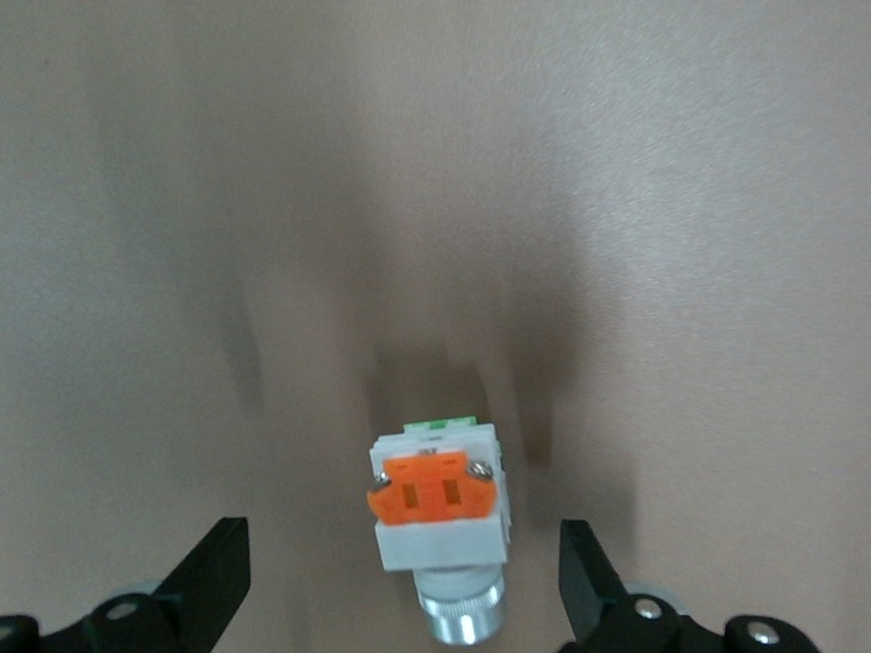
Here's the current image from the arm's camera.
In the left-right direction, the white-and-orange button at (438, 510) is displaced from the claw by 1.0 centimeters right.
